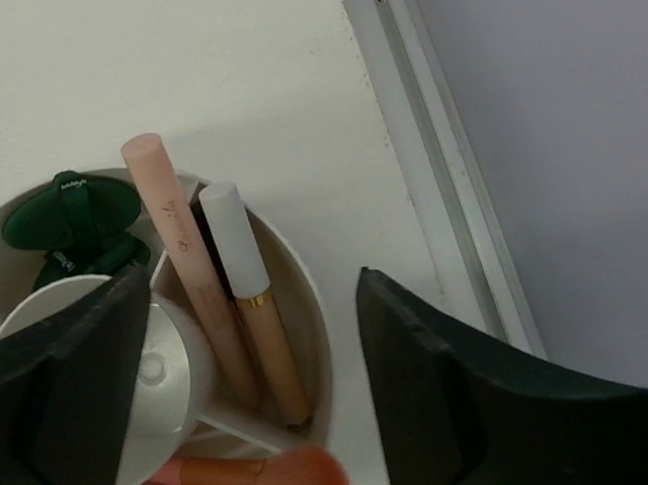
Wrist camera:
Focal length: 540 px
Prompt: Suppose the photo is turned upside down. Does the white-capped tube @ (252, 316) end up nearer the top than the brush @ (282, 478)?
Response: no

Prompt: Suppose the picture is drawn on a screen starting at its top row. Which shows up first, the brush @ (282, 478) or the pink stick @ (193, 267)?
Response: the pink stick

